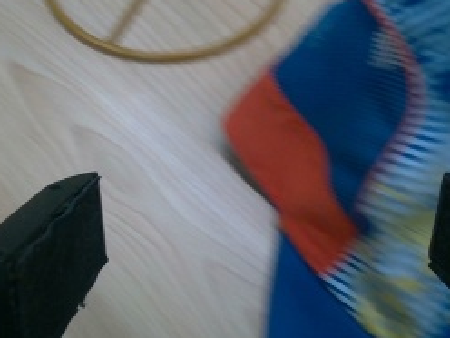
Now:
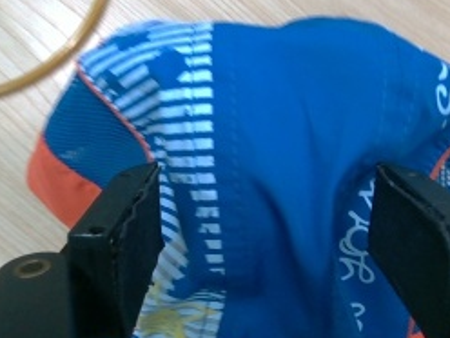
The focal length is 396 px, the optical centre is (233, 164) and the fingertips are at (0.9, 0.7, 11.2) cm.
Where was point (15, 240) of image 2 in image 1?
[190, 183]
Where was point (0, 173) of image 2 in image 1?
[183, 124]
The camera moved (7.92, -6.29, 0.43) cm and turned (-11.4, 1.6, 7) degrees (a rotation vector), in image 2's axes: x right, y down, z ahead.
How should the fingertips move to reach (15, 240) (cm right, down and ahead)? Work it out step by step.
Match in image 1: (190, 183)
Lens distortion: small
With the camera's turn undone = (190, 183) rotated by (11.4, -1.6, -7) degrees = (176, 110)
Parallax in x = 176 - 15 = 161 px
Pixels from centre = 176 - 233 = -57 px
Depth = (focal length * move right - pixels from centre * move ahead) / parallax = (396 * 7.92 - (-57) * 0.43) / 161 = (3136.32 - (-24.51)) / 161 = 3160.83 / 161 = 19.6 cm
Right of the camera = (x - centre x) * depth / focal length = (15 - 233) * 19.6 / 396 = -10.8 cm
Down from the camera = (y - centre y) * depth / focal length = (240 - 164) * 19.6 / 396 = 3.8 cm
From the fingertips = (right, down, depth) - fingertips = (-10.8, 3.8, 19.6) - (0.9, 0.7, 11.2) = (-11.7, 3.1, 8.4) cm
Would closing now pinch that exact spot? no
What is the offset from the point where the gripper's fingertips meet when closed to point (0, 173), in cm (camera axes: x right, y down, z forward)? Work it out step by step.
Match in image 1: (183, 124)
Lens distortion: small
With the camera's turn undone = (183, 124) rotated by (11.4, -1.6, -7) degrees = (160, 49)
Parallax in x = 160 - 0 = 160 px
Pixels from centre = 160 - 233 = -73 px
Depth = (focal length * move right - pixels from centre * move ahead) / parallax = (396 * 7.92 - (-73) * 0.43) / 160 = (3136.32 - (-31.39)) / 160 = 3167.71 / 160 = 19.8 cm
Right of the camera = (x - centre x) * depth / focal length = (0 - 233) * 19.8 / 396 = -11.7 cm
Down from the camera = (y - centre y) * depth / focal length = (173 - 164) * 19.8 / 396 = 0.5 cm
From the fingertips = (right, down, depth) - fingertips = (-11.7, 0.5, 19.8) - (0.9, 0.7, 11.2) = (-12.6, -0.2, 8.6) cm
Would closing now pinch that exact spot? no
